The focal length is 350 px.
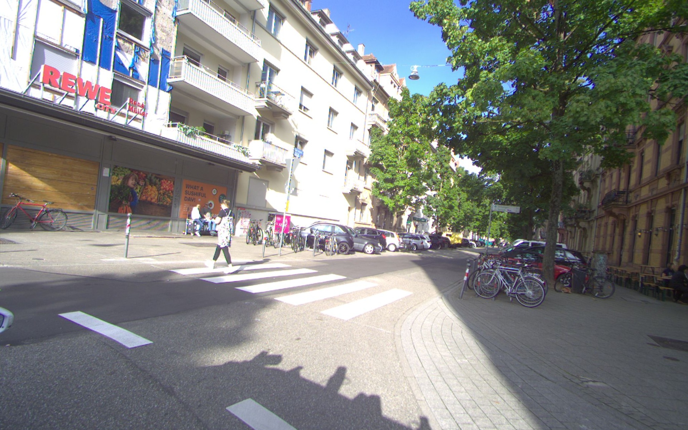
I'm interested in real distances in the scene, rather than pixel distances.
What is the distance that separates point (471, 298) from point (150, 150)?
13.5m

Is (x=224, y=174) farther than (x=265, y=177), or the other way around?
(x=265, y=177)

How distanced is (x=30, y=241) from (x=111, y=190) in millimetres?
4828

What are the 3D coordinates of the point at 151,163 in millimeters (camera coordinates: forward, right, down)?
(14775, -8119, -2465)

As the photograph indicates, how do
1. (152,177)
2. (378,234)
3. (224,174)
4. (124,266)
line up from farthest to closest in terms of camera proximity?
(378,234) > (224,174) > (152,177) > (124,266)

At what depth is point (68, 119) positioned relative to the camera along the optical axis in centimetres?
1050

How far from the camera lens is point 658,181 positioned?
17528mm

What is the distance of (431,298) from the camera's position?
8.83m

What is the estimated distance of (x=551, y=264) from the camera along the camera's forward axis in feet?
44.3

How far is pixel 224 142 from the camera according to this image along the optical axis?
19.3 m

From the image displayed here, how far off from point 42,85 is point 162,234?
6.46 metres

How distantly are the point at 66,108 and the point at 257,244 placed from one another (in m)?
8.30

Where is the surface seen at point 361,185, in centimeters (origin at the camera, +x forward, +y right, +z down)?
(3418, 157, -368)

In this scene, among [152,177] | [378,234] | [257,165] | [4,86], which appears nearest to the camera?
[4,86]

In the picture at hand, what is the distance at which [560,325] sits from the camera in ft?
23.0

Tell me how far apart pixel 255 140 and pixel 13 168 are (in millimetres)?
10591

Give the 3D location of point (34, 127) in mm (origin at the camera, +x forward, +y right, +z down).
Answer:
(11155, -9822, -2953)

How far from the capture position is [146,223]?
48.7ft

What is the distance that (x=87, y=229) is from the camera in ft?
42.0

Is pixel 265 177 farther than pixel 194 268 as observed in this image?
Yes

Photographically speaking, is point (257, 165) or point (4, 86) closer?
point (4, 86)

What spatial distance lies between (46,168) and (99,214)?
2.24 meters

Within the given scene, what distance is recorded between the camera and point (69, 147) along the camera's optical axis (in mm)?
12078
